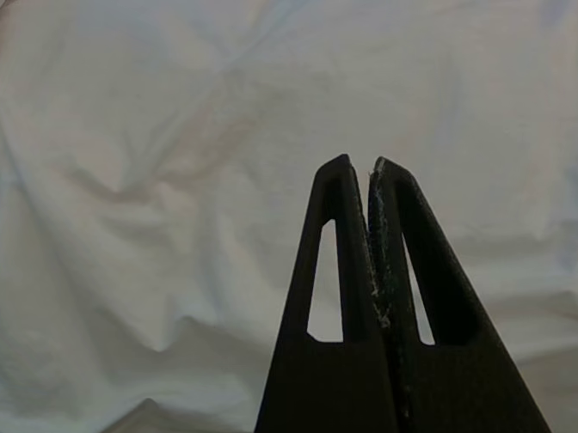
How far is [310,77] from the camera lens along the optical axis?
0.420 m

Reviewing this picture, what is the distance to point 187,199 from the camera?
42.0 cm

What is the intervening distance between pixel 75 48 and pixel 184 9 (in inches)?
3.91

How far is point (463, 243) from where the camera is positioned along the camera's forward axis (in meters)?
0.377

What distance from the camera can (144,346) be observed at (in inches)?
15.00

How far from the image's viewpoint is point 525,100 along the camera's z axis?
0.400 m

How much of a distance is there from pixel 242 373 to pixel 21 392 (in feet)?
0.505

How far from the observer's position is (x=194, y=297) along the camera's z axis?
0.390 m

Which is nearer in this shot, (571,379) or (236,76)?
(571,379)

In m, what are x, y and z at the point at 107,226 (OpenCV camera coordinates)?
(-0.125, 0.007, 0.395)

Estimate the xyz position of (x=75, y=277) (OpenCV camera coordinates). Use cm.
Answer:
(-14.4, 4.1, 38.6)

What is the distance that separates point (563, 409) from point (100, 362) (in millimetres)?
318

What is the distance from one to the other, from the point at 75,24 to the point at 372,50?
262 millimetres

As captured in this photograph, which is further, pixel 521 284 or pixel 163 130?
pixel 163 130

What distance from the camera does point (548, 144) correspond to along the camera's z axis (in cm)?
38.7

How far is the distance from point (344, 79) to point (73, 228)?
221 millimetres

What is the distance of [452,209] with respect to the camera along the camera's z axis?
1.253 feet

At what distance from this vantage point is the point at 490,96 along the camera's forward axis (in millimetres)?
403

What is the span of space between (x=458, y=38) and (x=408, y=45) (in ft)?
0.135

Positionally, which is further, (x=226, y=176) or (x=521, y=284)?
(x=226, y=176)

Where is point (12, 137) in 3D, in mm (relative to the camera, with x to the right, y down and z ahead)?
(-196, -57, 405)
